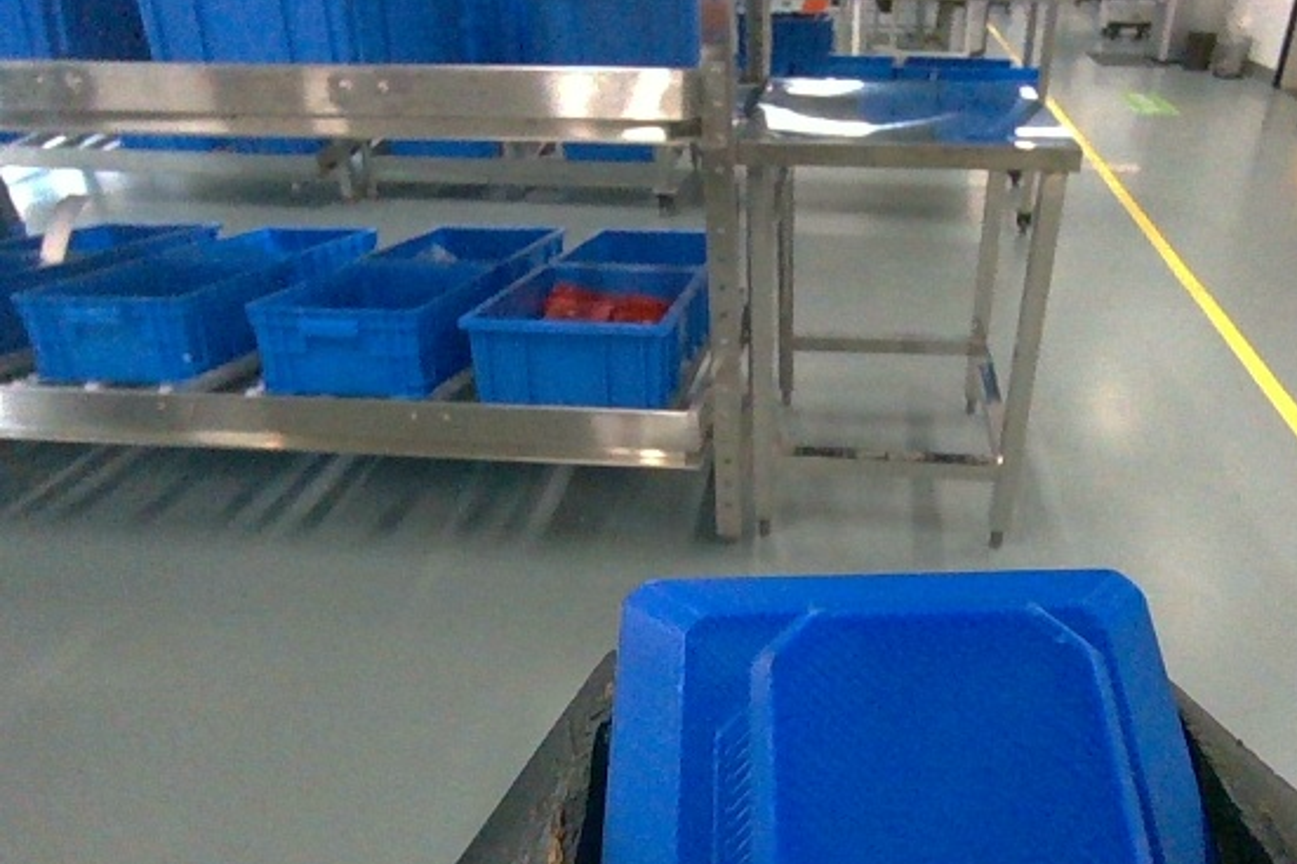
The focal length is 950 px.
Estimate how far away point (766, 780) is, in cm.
6.7
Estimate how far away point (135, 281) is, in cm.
192.5
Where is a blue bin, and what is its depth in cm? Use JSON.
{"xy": [898, 789], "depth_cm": 6.7}
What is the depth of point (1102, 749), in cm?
7.0
